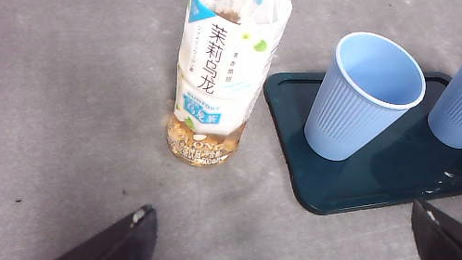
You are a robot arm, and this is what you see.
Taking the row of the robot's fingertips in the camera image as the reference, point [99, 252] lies below it.
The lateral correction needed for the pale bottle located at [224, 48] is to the left.
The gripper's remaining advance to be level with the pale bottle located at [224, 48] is 0.146 m.
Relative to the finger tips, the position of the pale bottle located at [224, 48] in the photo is higher.
